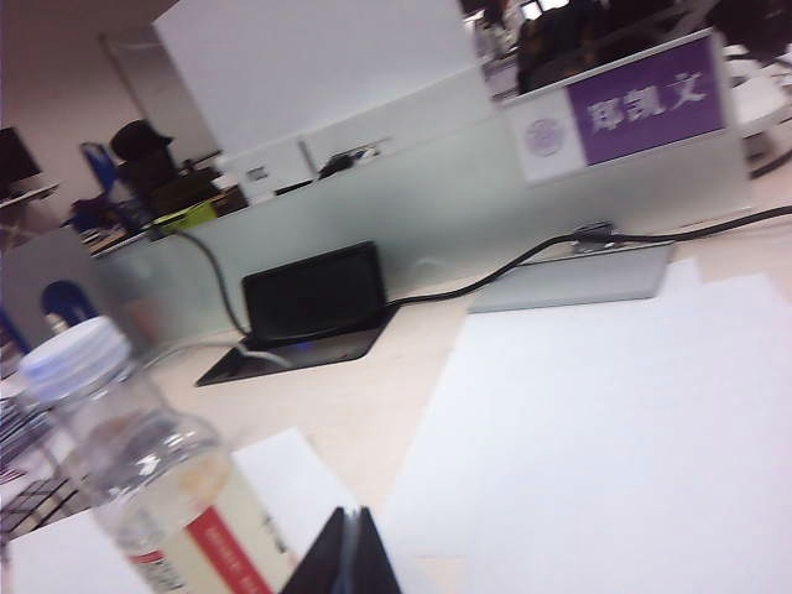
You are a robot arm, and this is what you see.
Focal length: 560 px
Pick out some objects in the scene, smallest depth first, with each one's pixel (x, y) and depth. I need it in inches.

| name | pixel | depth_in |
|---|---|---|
| clear plastic bottle | [163, 484] | 9.9 |
| white paper sheet | [658, 460] | 12.4 |
| white paper sheet | [439, 503] | 14.0 |
| purple name plate | [667, 97] | 19.5 |
| black monitor | [333, 292] | 27.6 |
| black laptop | [331, 307] | 27.7 |
| blue chair | [10, 329] | 30.8 |
| blue chair | [64, 298] | 33.2 |
| blue chair | [97, 156] | 37.1 |
| black cap | [137, 140] | 85.3 |
| black monitor | [16, 163] | 131.8 |

